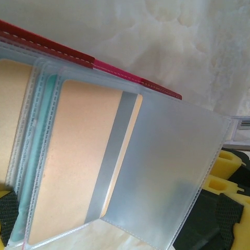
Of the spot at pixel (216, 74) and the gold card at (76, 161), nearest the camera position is the gold card at (76, 161).
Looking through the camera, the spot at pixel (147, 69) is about fourteen centimetres away.
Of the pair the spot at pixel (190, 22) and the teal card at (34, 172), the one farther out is the spot at pixel (190, 22).
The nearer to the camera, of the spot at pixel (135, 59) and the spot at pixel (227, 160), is the spot at pixel (135, 59).
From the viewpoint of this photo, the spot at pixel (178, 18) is fourteen centimetres away.
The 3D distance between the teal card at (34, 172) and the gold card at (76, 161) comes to two centimetres.
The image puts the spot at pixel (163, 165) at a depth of twelve centimetres.
